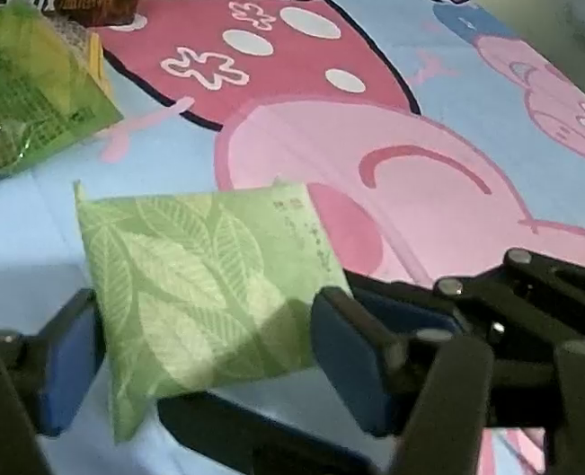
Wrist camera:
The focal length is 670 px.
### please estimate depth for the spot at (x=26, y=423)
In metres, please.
0.075 m.

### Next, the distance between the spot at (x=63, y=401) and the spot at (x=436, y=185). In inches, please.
9.8 in.

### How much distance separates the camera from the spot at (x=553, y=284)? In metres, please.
0.179 m.

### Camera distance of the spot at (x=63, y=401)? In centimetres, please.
10.0 cm.

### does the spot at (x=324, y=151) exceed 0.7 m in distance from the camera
No.

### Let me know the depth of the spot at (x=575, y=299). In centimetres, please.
17.3 cm.

